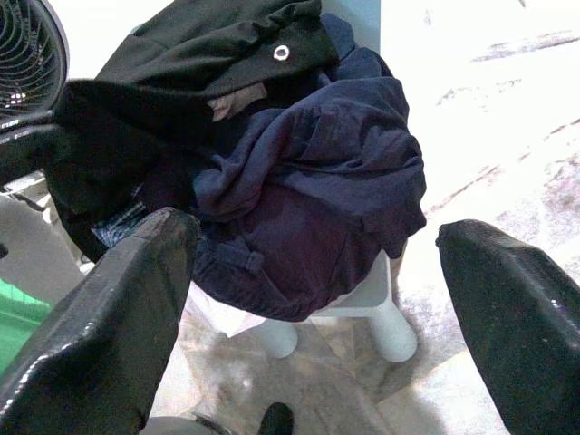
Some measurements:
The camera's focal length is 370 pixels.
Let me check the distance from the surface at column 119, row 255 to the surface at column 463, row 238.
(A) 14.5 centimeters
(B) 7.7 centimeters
(B) 7.7 centimeters
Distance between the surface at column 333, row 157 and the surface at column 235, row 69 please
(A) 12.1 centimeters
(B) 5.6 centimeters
(A) 12.1 centimeters
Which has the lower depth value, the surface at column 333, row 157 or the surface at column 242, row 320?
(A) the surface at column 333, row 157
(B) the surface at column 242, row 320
(A) the surface at column 333, row 157
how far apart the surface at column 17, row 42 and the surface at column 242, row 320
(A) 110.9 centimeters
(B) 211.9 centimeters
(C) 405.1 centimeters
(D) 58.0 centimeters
(D) 58.0 centimeters
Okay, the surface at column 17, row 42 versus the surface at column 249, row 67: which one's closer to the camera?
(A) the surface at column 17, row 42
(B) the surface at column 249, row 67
(B) the surface at column 249, row 67
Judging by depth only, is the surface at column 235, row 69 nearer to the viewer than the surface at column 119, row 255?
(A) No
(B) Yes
(A) No
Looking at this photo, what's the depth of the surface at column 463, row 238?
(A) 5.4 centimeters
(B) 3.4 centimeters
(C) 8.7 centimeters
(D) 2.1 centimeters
(C) 8.7 centimeters
